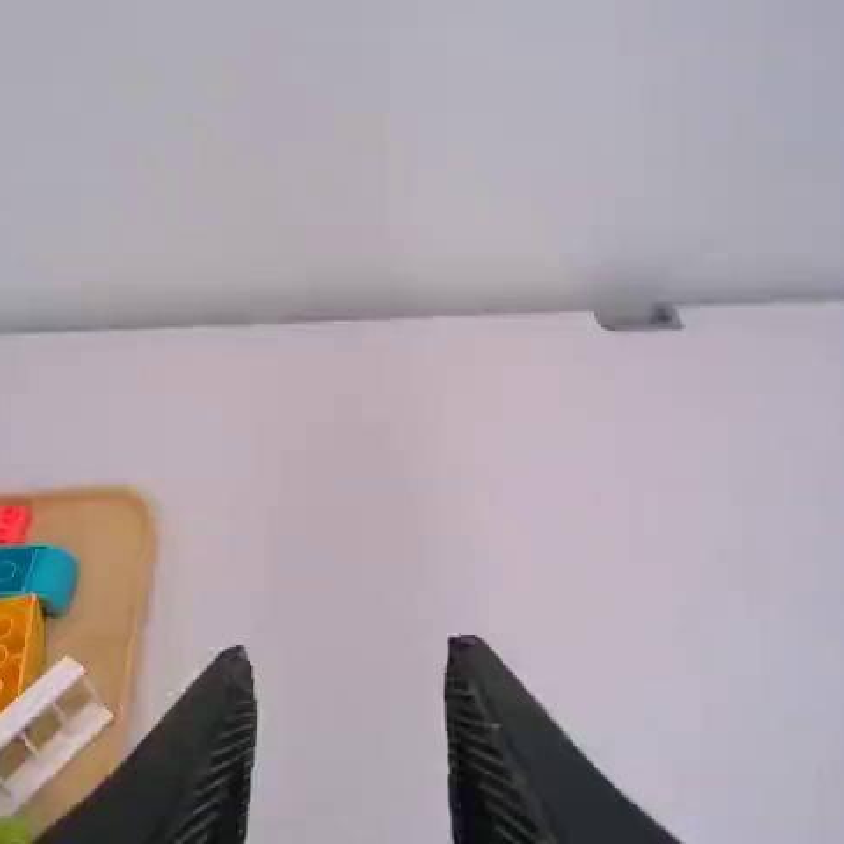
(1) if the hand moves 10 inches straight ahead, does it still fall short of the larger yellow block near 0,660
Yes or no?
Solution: no
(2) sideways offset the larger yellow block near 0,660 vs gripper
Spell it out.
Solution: left: seven inches
